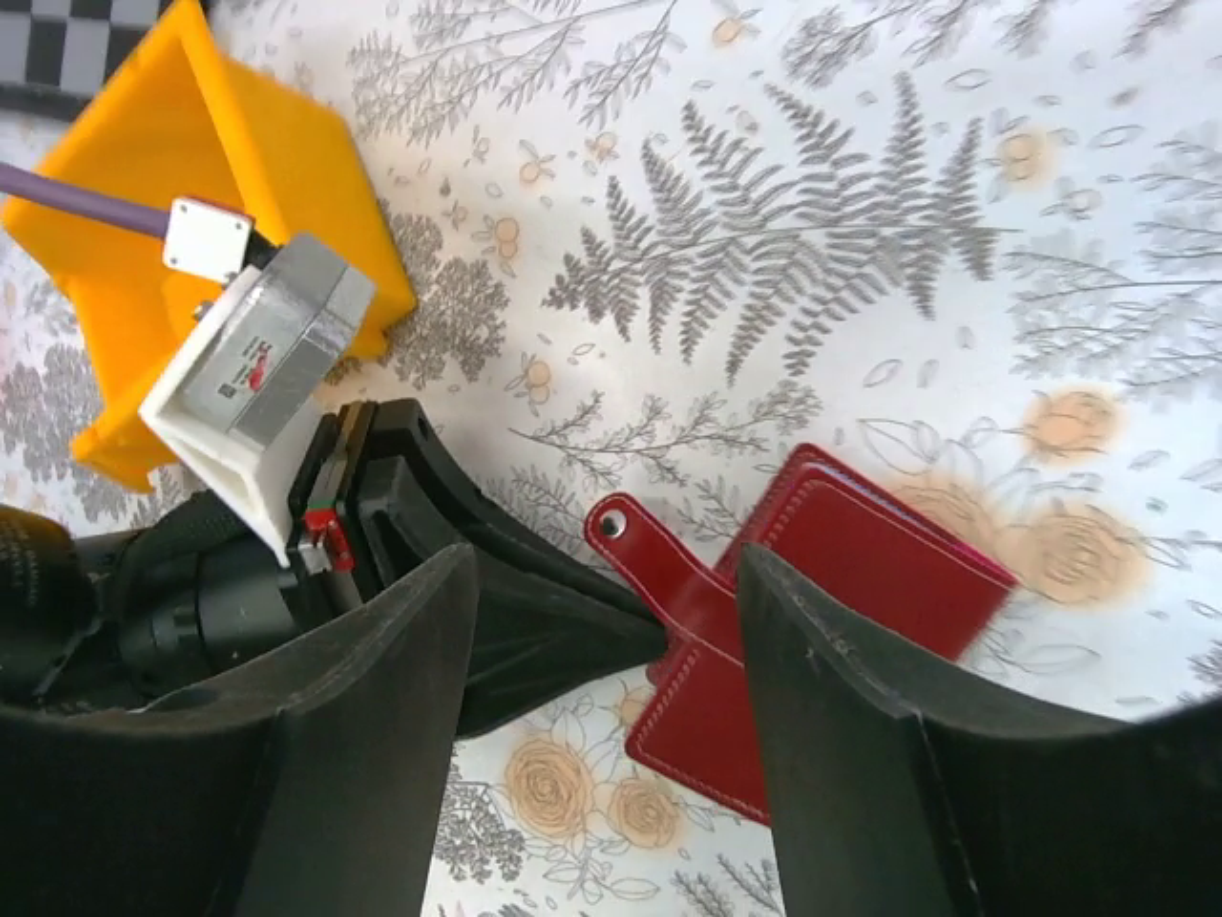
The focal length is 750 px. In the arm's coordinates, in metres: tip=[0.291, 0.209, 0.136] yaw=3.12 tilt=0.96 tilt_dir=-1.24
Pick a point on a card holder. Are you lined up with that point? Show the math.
Card holder: pixel (898, 568)
Going straight down, the gripper lands at: (748, 531)
Error right in the image ≈ 0.046 m
Error up in the image ≈ -0.009 m
Image right, in the arm's axes = (cos(yaw), sin(yaw)) = (cos(3.12), sin(3.12)) = (-1.000, 0.022)
Image up, in the arm's axes = (-sin(yaw), cos(yaw)) = (-0.022, -1.000)
Move = error right × image right + error up × image up = 0.046 × (-1.000, 0.022) + (-0.009) × (-0.022, -1.000) = (-0.046, 0.010) m
New position = tip + move = (0.291, 0.209) + (-0.046, 0.010) = (0.245, 0.219) m
Distance to move = √((-0.046)² + 0.010²) = 0.047 m
Lined up (within 0.02 m)? 0.047 ≥ 0.02, so no
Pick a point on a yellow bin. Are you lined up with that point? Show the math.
Yellow bin: pixel (184, 123)
Going straight down, the gripper lands at: (748, 531)
Error right in the image ≈ -0.221 m
Error up in the image ≈ 0.161 m
Image right, in the arm's axes = (cos(yaw), sin(yaw)) = (cos(3.12), sin(3.12)) = (-1.000, 0.022)
Image up, in the arm's axes = (-sin(yaw), cos(yaw)) = (-0.022, -1.000)
Move = error right × image right + error up × image up = -0.221 × (-1.000, 0.022) + 0.161 × (-0.022, -1.000) = (0.217, -0.166) m
New position = tip + move = (0.291, 0.209) + (0.217, -0.166) = (0.508, 0.043) m
Distance to move = √(0.217² + (-0.166)²) = 0.273 m
Lined up (within 0.02 m)? 0.273 ≥ 0.02, so no
